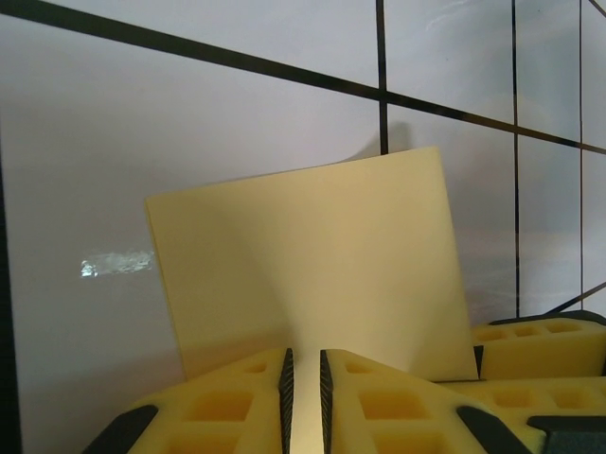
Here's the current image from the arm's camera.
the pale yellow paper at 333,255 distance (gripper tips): 1.2 inches
